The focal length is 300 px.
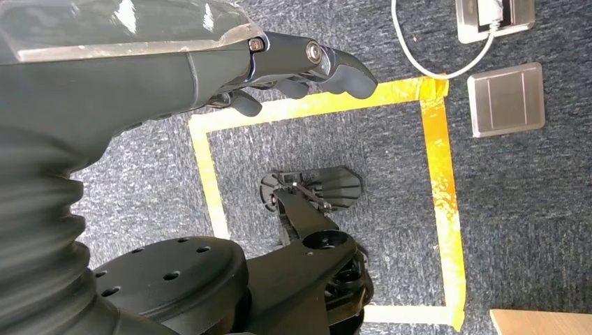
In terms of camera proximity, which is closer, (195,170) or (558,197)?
(558,197)

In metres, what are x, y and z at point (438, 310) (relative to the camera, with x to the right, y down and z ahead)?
(0.341, 0.339, 0.721)

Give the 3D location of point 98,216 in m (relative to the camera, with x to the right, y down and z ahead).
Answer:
(-0.653, 0.153, 0.993)

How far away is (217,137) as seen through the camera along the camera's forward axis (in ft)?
2.572

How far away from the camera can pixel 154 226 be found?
930 millimetres

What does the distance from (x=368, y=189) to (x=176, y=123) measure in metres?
0.527

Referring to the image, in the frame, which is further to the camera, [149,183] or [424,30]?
[149,183]

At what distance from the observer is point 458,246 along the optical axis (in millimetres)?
670

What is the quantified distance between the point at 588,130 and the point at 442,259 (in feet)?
1.210

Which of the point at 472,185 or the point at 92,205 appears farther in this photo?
the point at 92,205

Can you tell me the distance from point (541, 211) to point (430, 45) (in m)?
0.403

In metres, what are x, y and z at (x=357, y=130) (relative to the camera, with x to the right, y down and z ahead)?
(0.136, -0.087, 0.673)

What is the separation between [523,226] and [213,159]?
2.393ft

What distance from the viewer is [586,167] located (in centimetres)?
56.3

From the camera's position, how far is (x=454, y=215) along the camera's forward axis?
2.150ft

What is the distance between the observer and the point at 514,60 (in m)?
0.555

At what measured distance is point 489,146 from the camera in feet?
1.975

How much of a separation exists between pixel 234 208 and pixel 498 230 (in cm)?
62.6

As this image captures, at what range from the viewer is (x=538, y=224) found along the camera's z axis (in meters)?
0.610

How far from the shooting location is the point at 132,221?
3.126 feet

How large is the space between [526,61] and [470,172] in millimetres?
227
